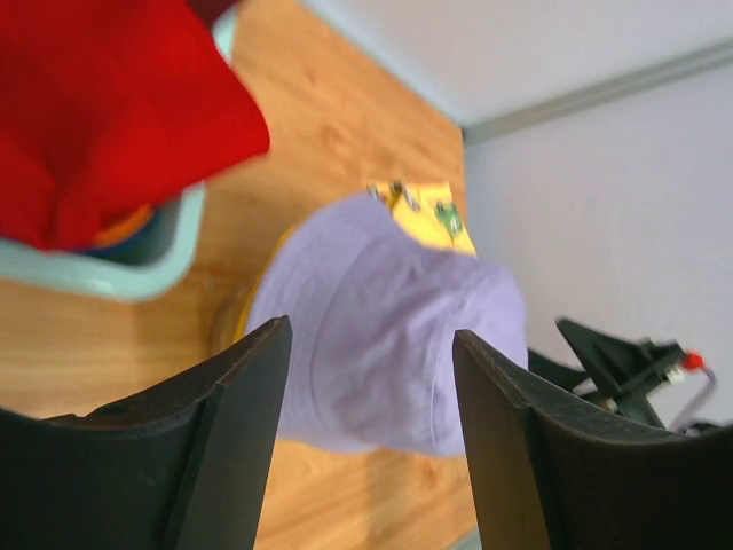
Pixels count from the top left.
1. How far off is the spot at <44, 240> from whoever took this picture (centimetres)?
16.8
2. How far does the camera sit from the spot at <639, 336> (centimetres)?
69.8
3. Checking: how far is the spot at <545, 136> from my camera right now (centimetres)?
82.5
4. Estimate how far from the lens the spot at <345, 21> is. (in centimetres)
60.4
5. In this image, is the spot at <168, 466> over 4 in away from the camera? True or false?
False
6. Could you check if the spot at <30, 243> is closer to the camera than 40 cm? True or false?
True
